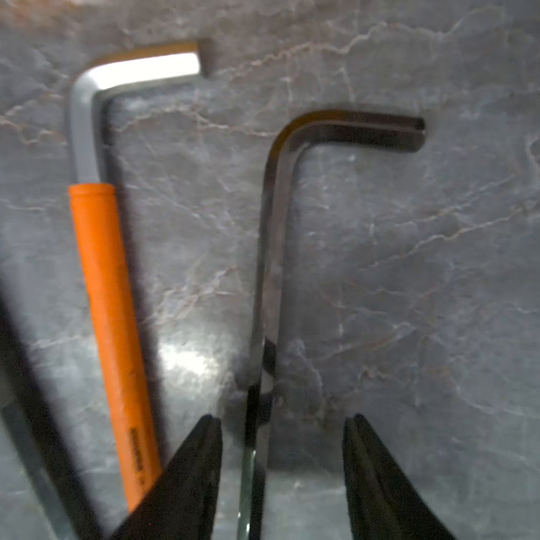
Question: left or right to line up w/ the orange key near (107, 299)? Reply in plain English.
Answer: Left, as far as I can tell.

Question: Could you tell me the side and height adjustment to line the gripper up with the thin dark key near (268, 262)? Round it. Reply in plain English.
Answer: 0 centimetres left and 5 centimetres up, then it's aligned.

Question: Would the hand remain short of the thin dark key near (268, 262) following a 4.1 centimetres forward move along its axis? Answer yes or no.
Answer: no

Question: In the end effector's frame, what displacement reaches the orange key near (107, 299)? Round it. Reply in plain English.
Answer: In the end effector's own frame, reaching the orange key near (107, 299) takes a move of 5 centimetres left, 4 centimetres up and 1 centimetre forward.

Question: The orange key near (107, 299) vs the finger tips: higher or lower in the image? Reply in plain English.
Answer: In the image, the orange key near (107, 299) appears higher than the finger tips.

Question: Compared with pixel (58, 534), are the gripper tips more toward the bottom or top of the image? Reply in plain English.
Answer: The gripper tips are nearer the top of the image than pixel (58, 534).

